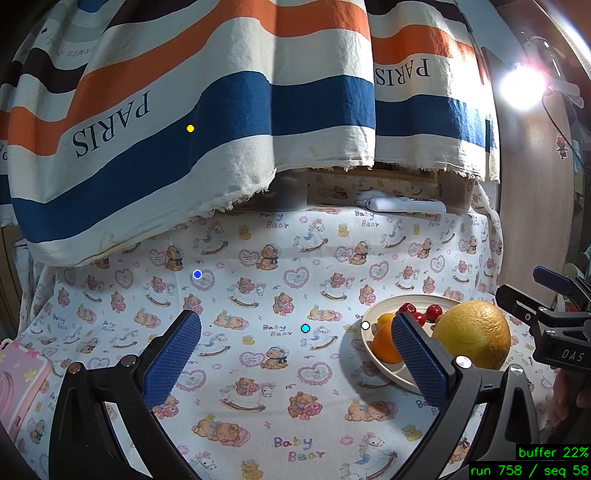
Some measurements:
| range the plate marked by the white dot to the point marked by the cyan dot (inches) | 3.2 |
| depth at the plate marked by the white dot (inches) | 9.8 |
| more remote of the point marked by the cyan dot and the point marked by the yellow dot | point marked by the cyan dot |
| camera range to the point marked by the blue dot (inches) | 11.4 |
